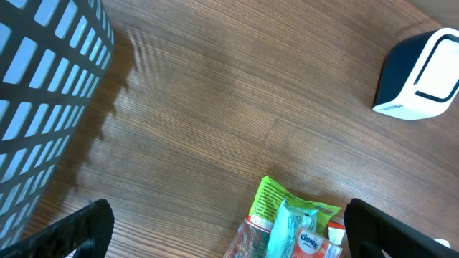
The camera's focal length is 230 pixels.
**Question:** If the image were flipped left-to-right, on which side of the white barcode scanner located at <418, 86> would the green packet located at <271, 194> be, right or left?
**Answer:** right

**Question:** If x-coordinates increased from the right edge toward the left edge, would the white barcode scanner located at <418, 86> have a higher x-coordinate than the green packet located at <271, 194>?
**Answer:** no

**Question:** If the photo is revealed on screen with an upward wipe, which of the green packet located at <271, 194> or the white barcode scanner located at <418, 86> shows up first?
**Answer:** the green packet

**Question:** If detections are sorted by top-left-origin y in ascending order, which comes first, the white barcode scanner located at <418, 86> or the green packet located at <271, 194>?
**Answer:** the white barcode scanner

